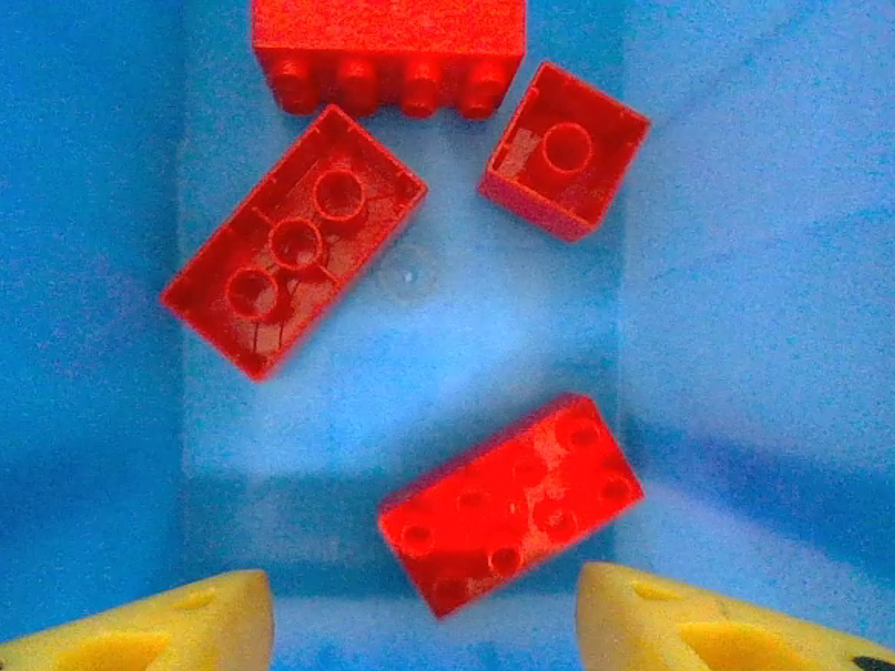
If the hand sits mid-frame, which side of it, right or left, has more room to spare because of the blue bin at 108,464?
right

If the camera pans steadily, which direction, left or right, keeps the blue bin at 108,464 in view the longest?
left

